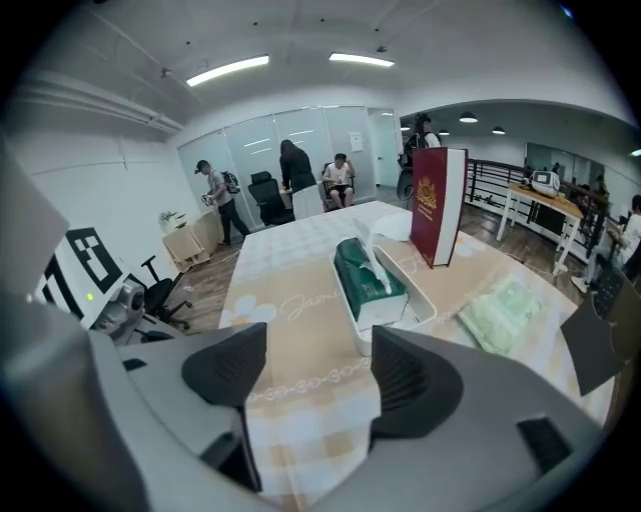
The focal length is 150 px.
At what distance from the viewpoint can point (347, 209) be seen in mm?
813

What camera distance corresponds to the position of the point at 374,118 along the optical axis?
9.891 feet

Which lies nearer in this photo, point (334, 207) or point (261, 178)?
point (261, 178)

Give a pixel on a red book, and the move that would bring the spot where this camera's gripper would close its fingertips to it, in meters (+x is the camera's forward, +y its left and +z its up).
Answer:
[438, 205], offset (0.159, -0.261, 0.156)

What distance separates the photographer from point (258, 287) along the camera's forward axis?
15.56 inches

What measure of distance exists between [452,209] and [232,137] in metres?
3.803

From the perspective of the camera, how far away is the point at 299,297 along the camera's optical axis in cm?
34.0

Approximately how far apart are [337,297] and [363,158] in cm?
413.7

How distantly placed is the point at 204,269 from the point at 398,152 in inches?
212.54

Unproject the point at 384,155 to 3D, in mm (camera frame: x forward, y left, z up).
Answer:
(3546, -1796, 2701)

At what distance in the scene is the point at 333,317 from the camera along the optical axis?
28.0 centimetres

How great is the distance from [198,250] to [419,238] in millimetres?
2941

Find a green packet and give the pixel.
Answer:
[505,309]

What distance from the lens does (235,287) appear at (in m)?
0.412

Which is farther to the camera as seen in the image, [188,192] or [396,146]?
[396,146]

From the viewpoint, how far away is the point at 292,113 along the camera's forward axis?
2.544 m

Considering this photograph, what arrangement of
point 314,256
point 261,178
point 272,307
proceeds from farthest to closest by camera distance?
1. point 261,178
2. point 314,256
3. point 272,307

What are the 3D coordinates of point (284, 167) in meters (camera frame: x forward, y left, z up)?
(1.911, 0.463, 1.198)

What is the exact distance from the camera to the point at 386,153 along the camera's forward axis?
3.530 metres
